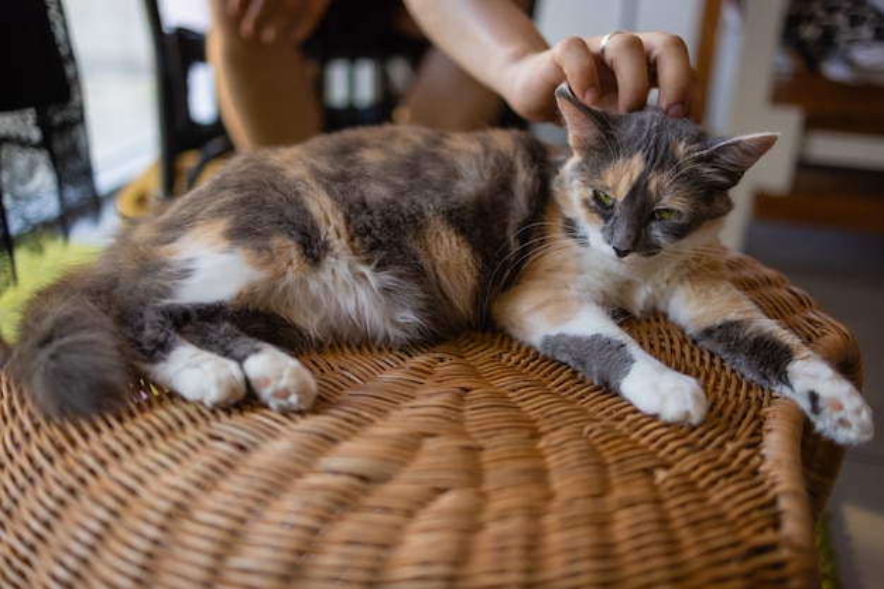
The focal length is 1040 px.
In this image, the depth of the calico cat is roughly 62.9 centimeters.
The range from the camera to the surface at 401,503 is 46.6 centimeters.
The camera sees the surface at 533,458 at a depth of 49.4 centimeters.
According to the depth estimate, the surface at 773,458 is 50.1 centimeters from the camera.
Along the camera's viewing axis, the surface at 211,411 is 51.6 centimeters out.
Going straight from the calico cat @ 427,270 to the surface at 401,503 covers 19.6 centimeters.
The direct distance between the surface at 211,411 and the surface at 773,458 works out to 27.7 centimeters.
